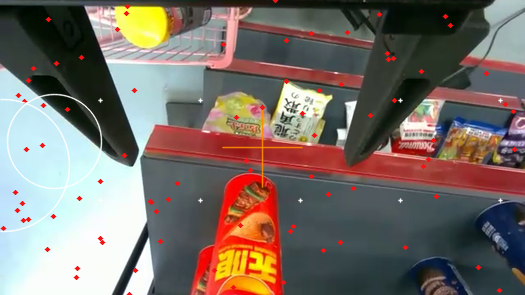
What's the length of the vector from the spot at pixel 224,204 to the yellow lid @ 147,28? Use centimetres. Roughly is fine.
25 cm
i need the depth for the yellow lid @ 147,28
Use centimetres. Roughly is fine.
35 cm
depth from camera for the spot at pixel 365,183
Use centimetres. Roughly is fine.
33 cm
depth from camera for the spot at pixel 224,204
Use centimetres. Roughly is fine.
28 cm
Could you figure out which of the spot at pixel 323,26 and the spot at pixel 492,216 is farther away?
the spot at pixel 323,26
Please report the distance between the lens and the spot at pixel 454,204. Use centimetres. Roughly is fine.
35 cm
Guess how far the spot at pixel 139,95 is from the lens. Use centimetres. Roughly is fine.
123 cm
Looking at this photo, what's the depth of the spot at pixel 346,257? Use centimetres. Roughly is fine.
41 cm
